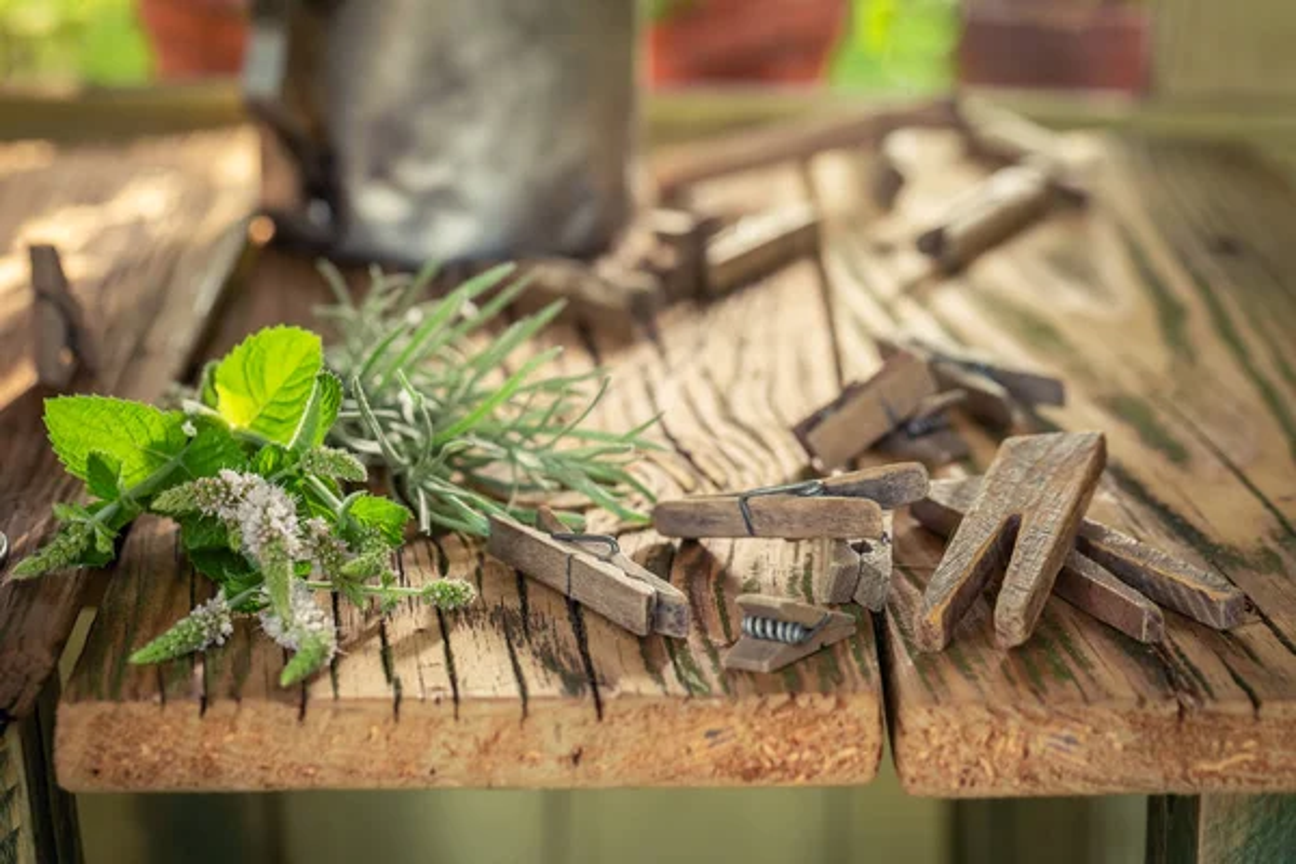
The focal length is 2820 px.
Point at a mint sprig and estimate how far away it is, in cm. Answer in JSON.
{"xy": [234, 500], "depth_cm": 70.0}
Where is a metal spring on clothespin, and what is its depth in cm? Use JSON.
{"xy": [778, 629], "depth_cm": 69.1}
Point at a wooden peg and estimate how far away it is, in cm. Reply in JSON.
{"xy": [1130, 564], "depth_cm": 72.7}
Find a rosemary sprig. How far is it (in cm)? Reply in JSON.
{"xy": [469, 402], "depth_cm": 82.8}
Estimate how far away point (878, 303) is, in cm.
102.7
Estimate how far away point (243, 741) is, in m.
0.669
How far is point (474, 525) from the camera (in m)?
0.751
